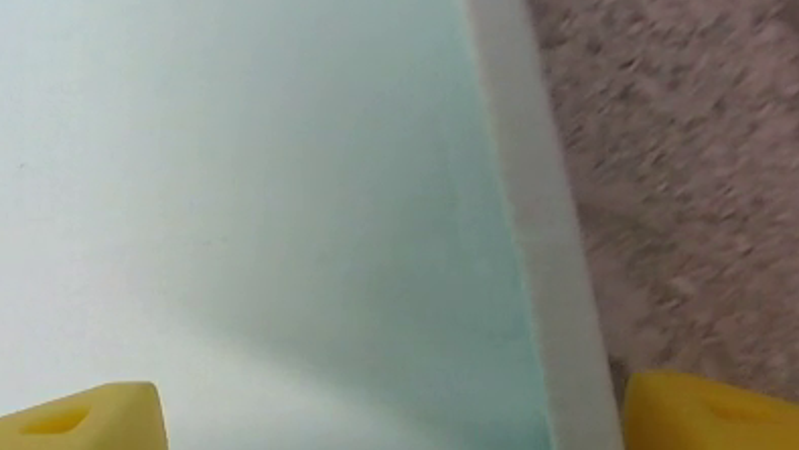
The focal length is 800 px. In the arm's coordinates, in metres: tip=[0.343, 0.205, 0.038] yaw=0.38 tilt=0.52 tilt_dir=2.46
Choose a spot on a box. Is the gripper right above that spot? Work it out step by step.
Box: at (134, 78)
Spot straight below the gripper: (434, 357)
Gap right in the image ≈ -0.048 m
Gap up in the image ≈ 0.043 m
Image right, in the arm's axes = (cos(yaw), sin(yaw)) = (cos(0.38), sin(0.38)) = (0.929, 0.371)
Image up, in the arm's axes = (-sin(yaw), cos(yaw)) = (-0.371, 0.929)
Move = gap right * image right + gap up * image up = -0.048 * (0.929, 0.371) + 0.043 * (-0.371, 0.929) = (-0.061, 0.022) m
New position = tip + move = (0.343, 0.205) + (-0.061, 0.022) = (0.282, 0.227) m
Distance to move = sqrt((-0.061)^2 + 0.022^2) = 0.065 m
Lined up (within 0.02 m)? 0.065 >= 0.02, so no
